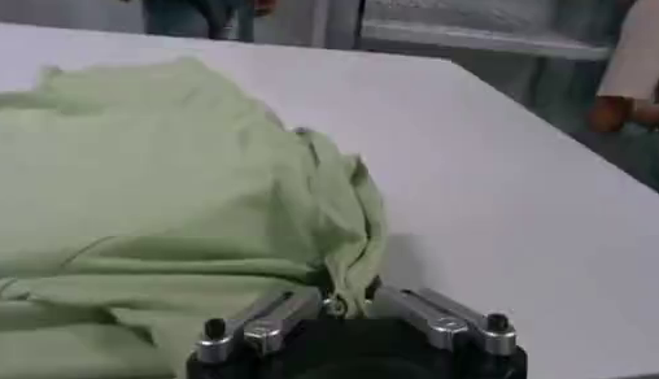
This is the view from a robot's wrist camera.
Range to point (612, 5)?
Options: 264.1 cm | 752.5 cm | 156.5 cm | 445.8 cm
156.5 cm

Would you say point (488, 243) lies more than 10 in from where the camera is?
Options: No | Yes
Yes

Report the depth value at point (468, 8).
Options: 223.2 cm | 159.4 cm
159.4 cm

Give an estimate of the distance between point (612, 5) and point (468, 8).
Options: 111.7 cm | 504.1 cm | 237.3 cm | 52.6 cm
52.6 cm

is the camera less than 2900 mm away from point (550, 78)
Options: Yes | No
Yes

